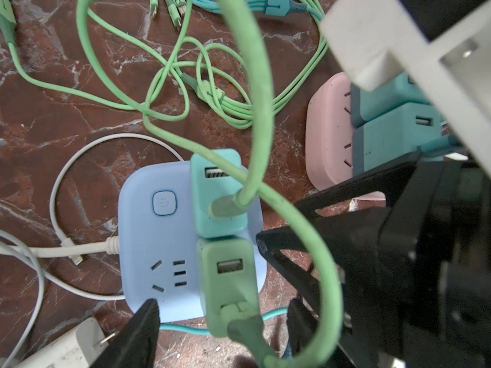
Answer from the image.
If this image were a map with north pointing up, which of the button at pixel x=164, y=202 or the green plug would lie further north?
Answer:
the button
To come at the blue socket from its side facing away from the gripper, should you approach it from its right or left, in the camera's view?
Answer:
left
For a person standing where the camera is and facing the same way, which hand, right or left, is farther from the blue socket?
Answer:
right
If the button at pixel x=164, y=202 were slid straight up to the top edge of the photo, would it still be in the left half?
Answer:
yes
